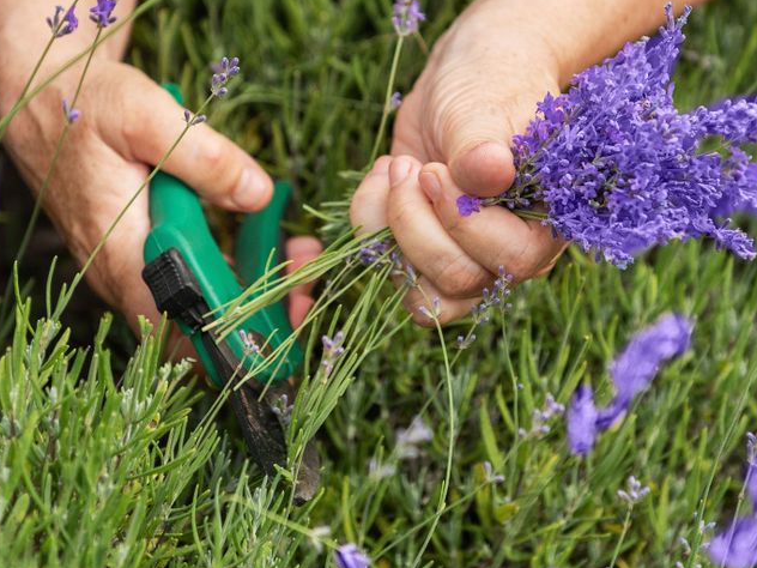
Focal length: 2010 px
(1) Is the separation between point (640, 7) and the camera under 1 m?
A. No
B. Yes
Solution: B. Yes
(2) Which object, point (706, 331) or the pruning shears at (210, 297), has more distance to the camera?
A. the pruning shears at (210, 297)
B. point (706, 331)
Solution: B. point (706, 331)
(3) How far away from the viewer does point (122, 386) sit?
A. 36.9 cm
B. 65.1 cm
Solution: B. 65.1 cm
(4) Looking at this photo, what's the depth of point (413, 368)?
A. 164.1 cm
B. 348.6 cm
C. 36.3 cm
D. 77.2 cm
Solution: D. 77.2 cm
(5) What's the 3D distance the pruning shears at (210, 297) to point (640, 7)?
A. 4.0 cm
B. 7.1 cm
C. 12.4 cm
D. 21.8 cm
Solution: D. 21.8 cm
